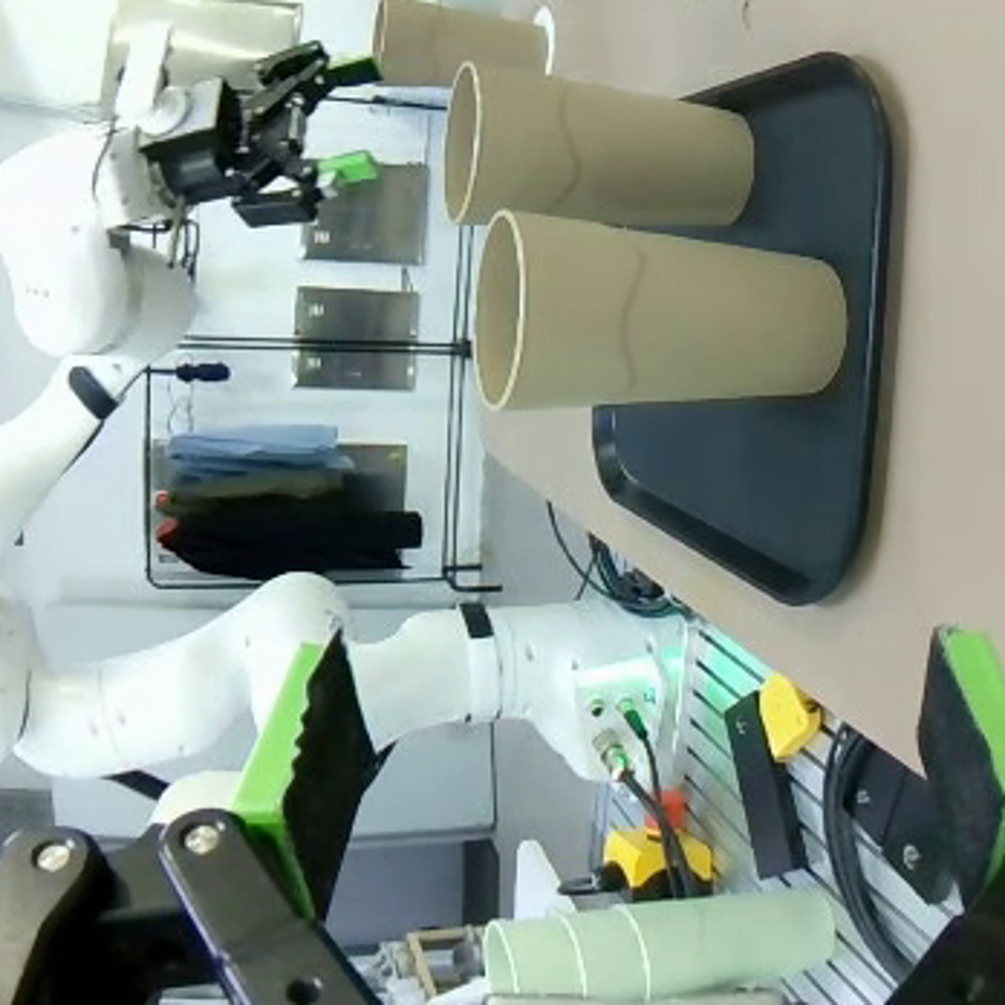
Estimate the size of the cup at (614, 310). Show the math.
Physical size ≈ 16.9 cm
Endpoints: (477, 310), (844, 310)
Size in pixels = 844 - 477 = 367 px
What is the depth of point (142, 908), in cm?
8.6
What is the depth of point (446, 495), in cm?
423.0
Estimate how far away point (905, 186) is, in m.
0.439
